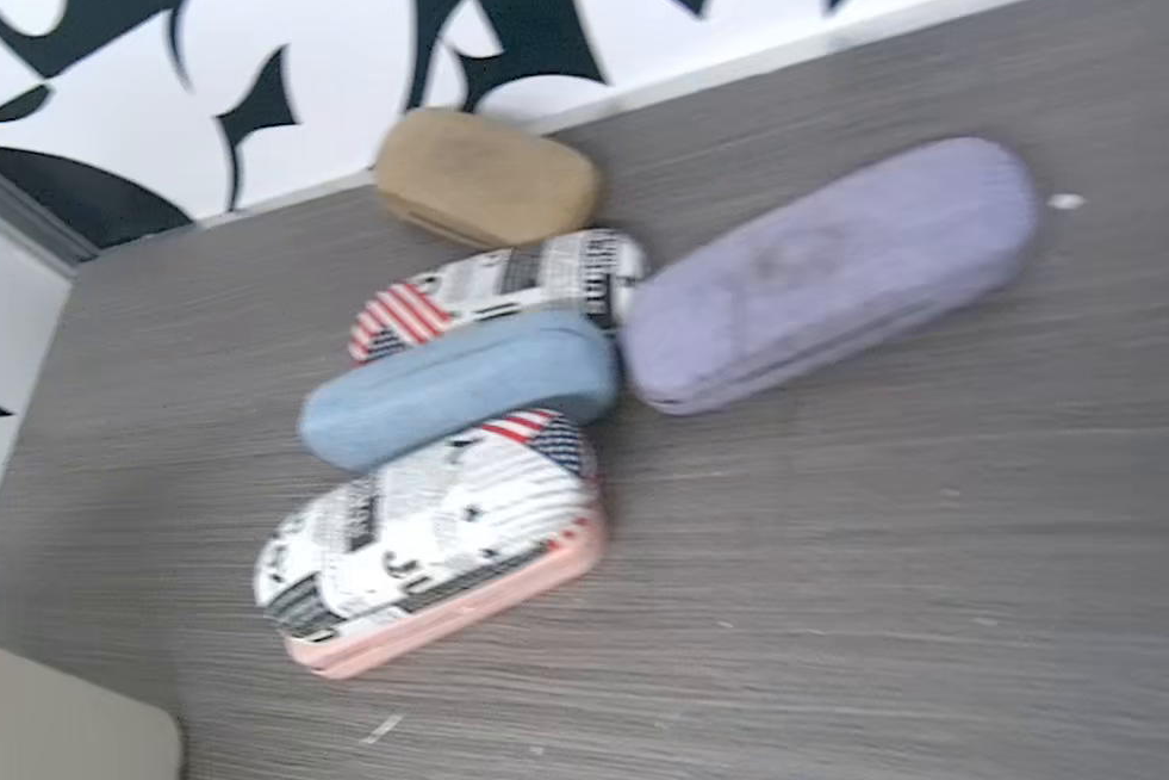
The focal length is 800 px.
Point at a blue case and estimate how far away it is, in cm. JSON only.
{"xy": [530, 361], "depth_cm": 35.1}
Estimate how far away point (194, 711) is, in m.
0.45
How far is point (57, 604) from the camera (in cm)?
55.1
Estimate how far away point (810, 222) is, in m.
0.32
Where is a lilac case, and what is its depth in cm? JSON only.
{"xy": [849, 267], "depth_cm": 31.1}
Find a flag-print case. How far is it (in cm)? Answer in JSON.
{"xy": [476, 520], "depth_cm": 31.6}
